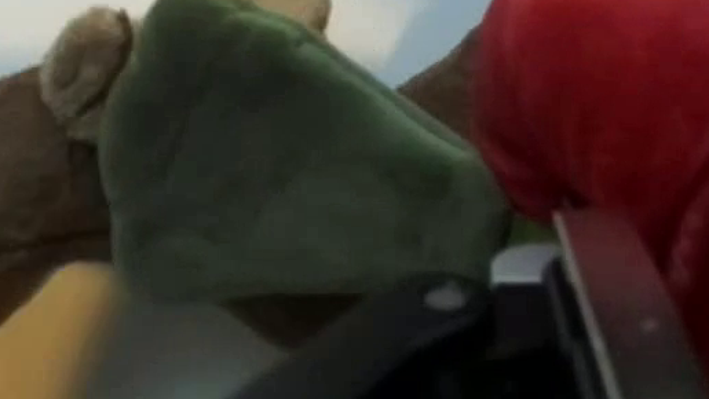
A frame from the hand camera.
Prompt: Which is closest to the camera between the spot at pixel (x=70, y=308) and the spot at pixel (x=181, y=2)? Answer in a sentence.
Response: In the depth comparison of the spot at pixel (x=70, y=308) and the spot at pixel (x=181, y=2), the closer one is the spot at pixel (x=181, y=2).

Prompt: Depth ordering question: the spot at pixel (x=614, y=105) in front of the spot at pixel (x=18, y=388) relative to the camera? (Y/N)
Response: Y

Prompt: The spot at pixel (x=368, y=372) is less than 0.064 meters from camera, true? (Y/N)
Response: N

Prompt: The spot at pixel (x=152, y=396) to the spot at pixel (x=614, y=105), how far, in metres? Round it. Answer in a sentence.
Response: The distance of the spot at pixel (x=152, y=396) from the spot at pixel (x=614, y=105) is about 0.17 meters.

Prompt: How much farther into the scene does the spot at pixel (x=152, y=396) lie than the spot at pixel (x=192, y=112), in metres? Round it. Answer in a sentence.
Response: Along the optical axis, the spot at pixel (x=152, y=396) is offset behind the spot at pixel (x=192, y=112) by 0.07 meters.

